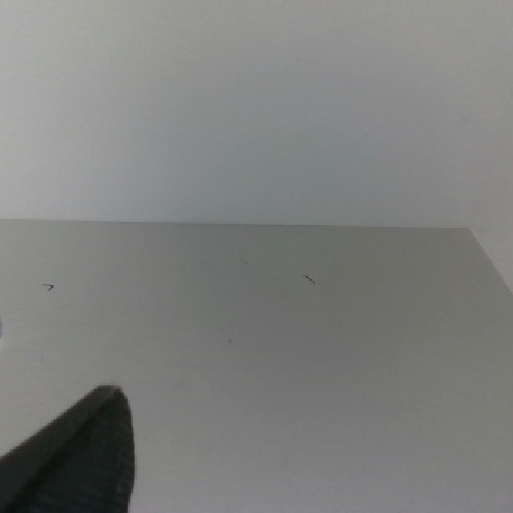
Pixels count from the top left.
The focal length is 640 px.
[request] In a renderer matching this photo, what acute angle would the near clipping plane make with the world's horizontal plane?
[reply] 65°
